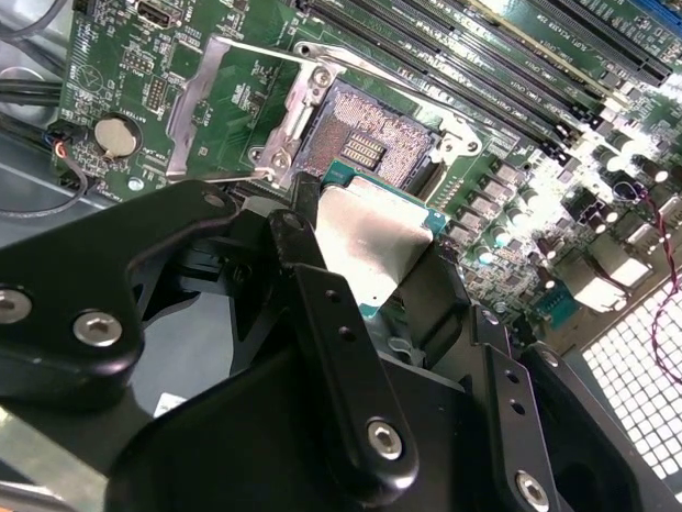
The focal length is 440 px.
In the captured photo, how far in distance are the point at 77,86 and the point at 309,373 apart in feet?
0.68

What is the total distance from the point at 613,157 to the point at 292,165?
16.1 cm

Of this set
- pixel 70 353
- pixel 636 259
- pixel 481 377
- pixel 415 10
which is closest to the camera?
pixel 70 353

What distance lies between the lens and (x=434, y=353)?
0.13 meters

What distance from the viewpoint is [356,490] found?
2.38 inches

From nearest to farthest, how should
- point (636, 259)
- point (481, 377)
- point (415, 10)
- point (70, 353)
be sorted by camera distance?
point (70, 353) → point (481, 377) → point (415, 10) → point (636, 259)

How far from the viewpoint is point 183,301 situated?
0.11 metres

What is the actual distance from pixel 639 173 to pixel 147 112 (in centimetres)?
25.5

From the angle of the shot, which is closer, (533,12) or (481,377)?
(481,377)

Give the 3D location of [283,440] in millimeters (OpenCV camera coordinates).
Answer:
(-9, 28, 66)

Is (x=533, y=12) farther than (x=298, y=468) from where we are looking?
Yes

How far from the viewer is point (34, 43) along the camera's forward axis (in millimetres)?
211

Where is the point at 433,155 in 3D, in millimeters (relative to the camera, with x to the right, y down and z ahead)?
(47, -51, 222)

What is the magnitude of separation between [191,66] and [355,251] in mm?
124

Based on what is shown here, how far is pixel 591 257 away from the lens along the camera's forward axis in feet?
0.81

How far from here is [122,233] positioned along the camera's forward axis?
8.2cm

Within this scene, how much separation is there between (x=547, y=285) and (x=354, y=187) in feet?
0.55

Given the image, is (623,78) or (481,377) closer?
(481,377)

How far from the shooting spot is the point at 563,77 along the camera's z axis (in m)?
0.20

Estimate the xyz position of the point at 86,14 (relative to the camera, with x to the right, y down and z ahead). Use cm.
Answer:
(-11.1, -10.5, 18.6)

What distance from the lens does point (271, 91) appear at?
20.7cm

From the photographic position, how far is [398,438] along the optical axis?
66 millimetres

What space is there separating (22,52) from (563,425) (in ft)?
0.91
